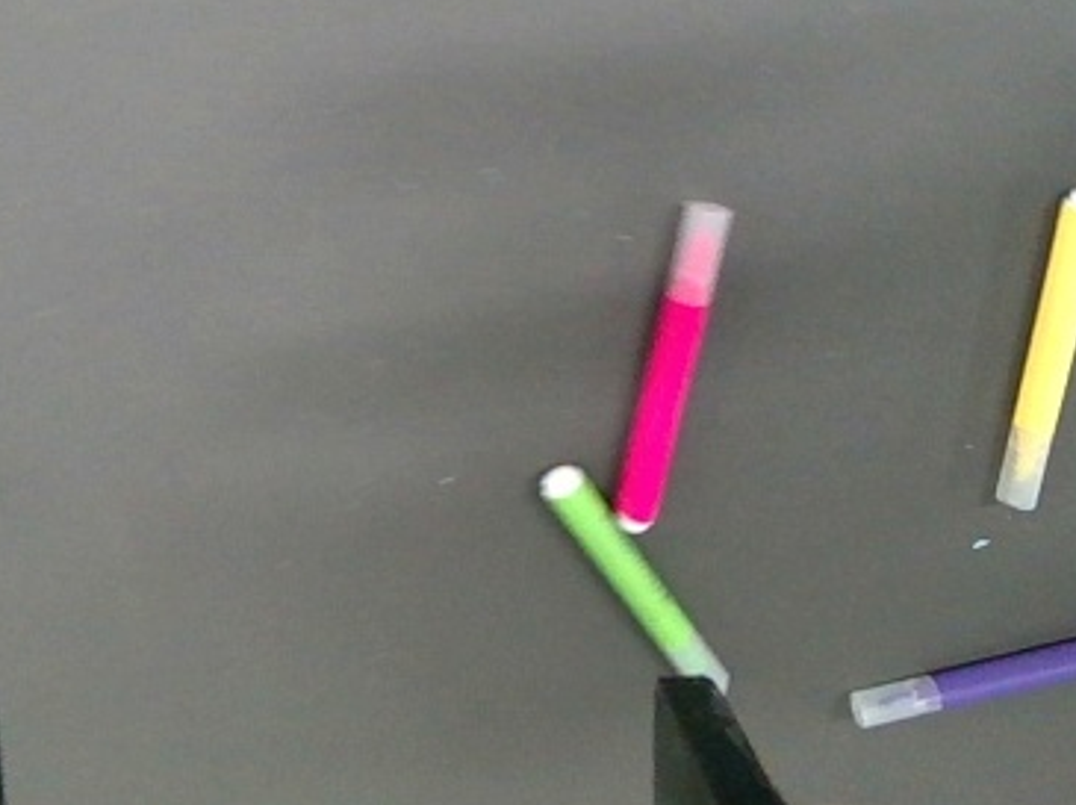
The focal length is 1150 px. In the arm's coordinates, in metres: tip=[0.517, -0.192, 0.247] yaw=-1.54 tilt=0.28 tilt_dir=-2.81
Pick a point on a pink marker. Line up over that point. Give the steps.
Pink marker: pixel (706, 222)
Going straight down, the gripper lands at: (311, 247)
Offset right in the image ≈ 0.141 m
Offset up in the image ≈ 0.006 m
Image right, in the arm's axes = (cos(yaw), sin(yaw)) = (cos(-1.54), sin(-1.54)) = (0.031, -1.000)
Image up, in the arm's axes = (-sin(yaw), cos(yaw)) = (1.000, 0.031)
Move = offset right × image right + offset up × image up = 0.141 × (0.031, -1.000) + 0.006 × (1.000, 0.031) = (0.010, -0.141) m
Goal = tip + move = (0.517, -0.192) + (0.010, -0.141) = (0.527, -0.333) m
Length of the move = √(0.010² + (-0.141)²) = 0.141 m
Already lined up (within 0.02 m)? 0.141 ≥ 0.02, so no
